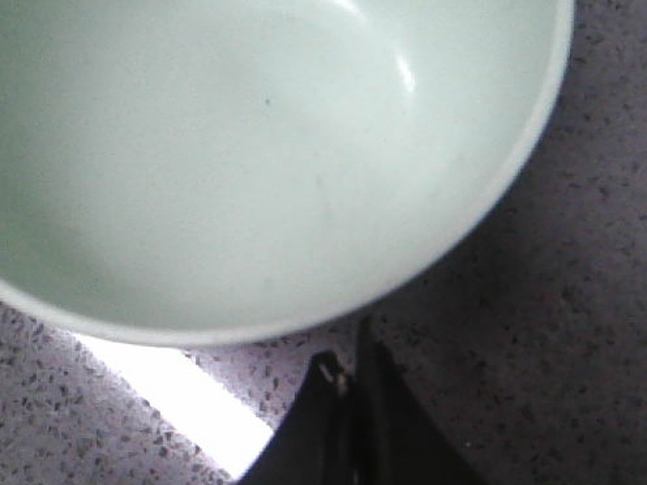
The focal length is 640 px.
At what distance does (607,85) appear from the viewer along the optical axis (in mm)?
169

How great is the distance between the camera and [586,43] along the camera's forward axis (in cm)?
17.2

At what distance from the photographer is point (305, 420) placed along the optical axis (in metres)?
0.09

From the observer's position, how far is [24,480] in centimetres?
15.8

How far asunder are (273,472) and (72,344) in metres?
0.10

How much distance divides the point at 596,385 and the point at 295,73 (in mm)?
109

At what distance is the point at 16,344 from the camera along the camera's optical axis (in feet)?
0.54

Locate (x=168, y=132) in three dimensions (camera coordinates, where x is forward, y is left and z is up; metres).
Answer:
(0.167, 0.040, 0.029)

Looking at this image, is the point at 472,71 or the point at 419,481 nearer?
the point at 419,481

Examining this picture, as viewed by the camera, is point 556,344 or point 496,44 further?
point 556,344

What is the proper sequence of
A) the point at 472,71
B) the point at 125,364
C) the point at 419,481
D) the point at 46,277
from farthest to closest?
the point at 125,364 → the point at 472,71 → the point at 46,277 → the point at 419,481

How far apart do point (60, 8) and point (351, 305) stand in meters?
0.11

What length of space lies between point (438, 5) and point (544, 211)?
0.189 feet

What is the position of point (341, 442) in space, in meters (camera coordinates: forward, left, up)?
(0.085, -0.002, -0.026)

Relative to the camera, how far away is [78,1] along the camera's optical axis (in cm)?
16.2

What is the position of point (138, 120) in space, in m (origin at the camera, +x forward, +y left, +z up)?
(0.167, 0.048, 0.032)

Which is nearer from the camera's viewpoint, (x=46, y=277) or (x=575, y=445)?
(x=46, y=277)

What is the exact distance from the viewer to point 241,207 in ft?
0.53

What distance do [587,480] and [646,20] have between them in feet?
0.40

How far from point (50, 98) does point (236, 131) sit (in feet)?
0.15

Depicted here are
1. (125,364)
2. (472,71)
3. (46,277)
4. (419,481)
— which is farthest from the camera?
(125,364)

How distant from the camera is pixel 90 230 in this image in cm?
14.9

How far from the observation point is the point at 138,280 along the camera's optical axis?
142 millimetres
